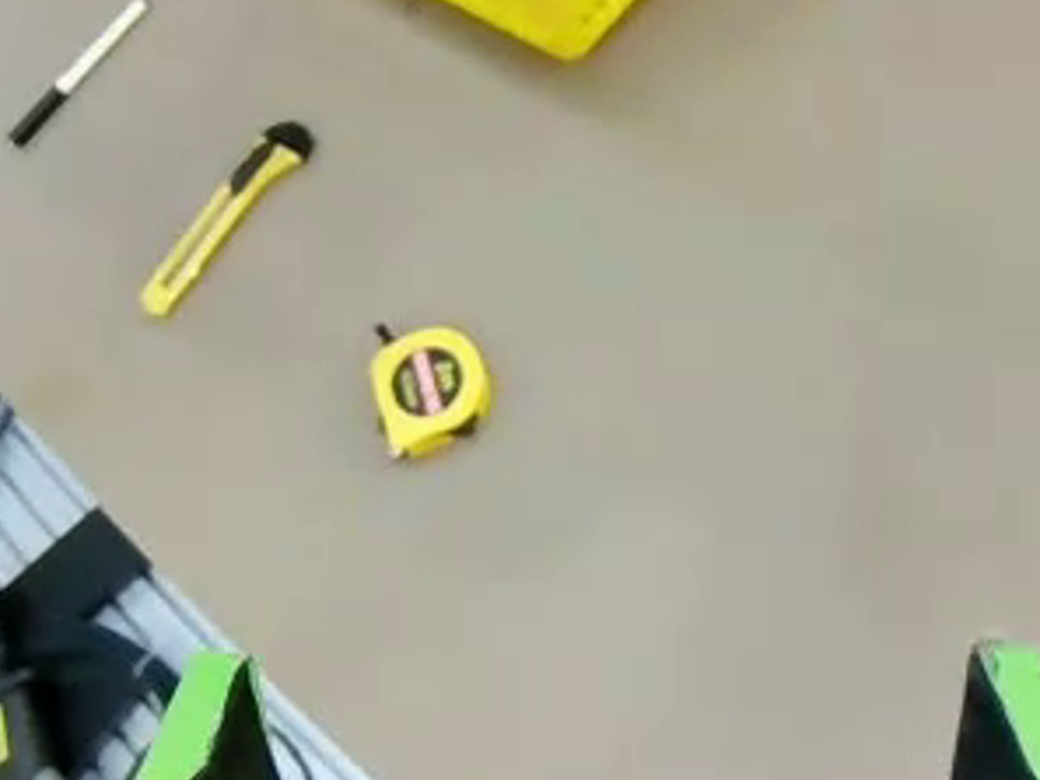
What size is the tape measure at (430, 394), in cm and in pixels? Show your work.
Physical size: about 6.4 cm
Edge pixels: (430, 330), (430, 452)
Size in the image = 452 - 330 = 122 px
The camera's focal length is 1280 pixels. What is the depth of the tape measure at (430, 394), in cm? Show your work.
Distance from the camera = focal length * physical size / size in the image = 1280 * 6.4 / 122 = 67.1 cm
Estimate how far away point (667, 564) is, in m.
0.60
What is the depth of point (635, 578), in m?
0.60
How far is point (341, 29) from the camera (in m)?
0.80
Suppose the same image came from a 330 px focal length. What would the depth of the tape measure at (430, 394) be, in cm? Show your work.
Distance from the camera = focal length * physical size / size in the image = 330 * 6.4 / 122 = 17.3 cm
